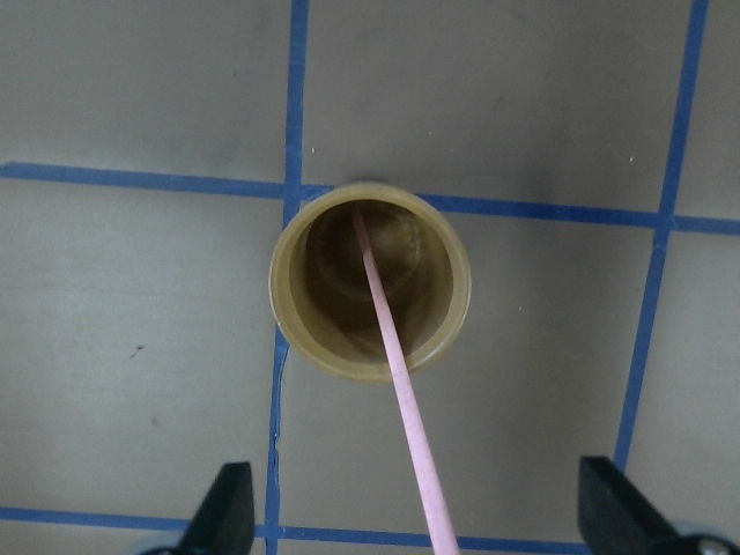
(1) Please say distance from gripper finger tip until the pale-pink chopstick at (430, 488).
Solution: around 2.7 cm
